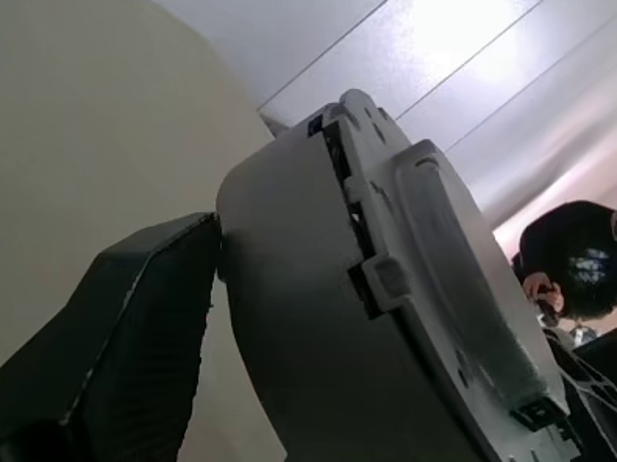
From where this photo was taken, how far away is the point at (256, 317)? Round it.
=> approx. 9cm
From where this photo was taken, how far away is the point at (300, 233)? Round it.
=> approx. 9cm
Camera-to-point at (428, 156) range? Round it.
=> approx. 10cm
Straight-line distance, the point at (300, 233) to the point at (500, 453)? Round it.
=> approx. 4cm
